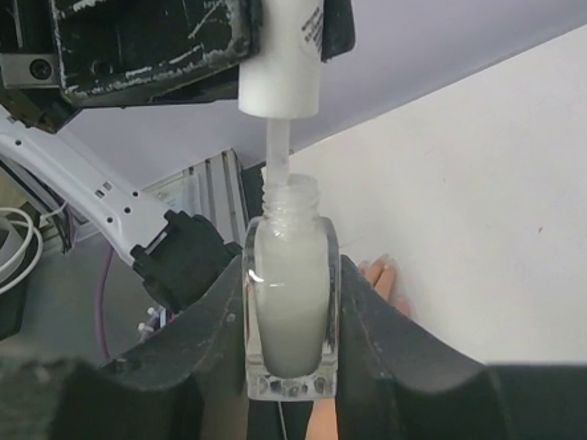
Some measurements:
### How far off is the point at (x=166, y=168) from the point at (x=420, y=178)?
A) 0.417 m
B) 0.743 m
A) 0.417 m

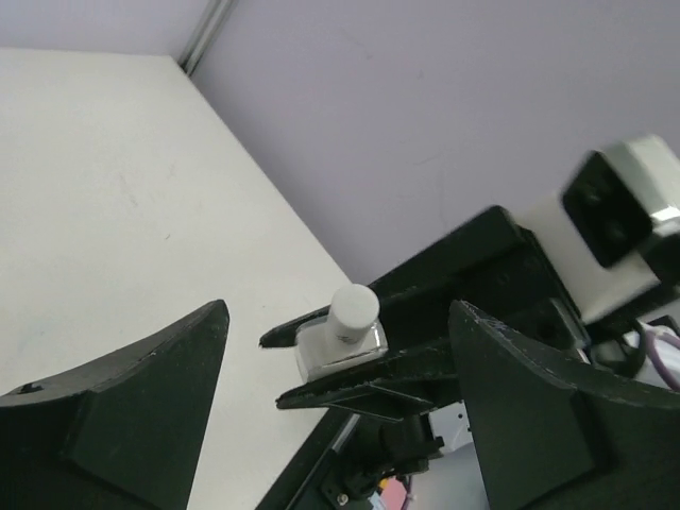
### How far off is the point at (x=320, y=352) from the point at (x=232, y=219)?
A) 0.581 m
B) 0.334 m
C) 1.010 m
A) 0.581 m

